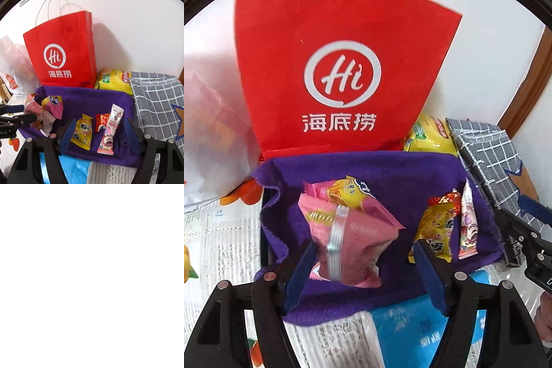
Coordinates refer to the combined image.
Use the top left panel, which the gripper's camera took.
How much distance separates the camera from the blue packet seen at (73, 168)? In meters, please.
The camera is 0.107 meters from the blue packet seen at (73, 168).
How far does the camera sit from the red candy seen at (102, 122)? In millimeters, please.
Close to 212 millimeters.
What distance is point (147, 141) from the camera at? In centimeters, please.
I'd say 5.7 centimeters.
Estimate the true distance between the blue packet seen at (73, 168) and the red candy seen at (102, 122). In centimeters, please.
13.5 centimeters
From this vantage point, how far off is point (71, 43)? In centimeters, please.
19.7 centimeters or so.
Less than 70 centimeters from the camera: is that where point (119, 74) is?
Yes
